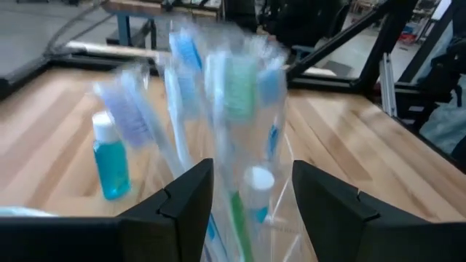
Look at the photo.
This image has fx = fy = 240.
Trimming one side off the image so that the bottle @ column 109, row 148 is cut out, which side goes, the left or right?
a. right
b. left
b. left
In an upside-down mirrored copy of this picture, flipped only top to bottom, which half holds the bottle @ column 109, row 148: right or left?
a. left
b. right
a. left
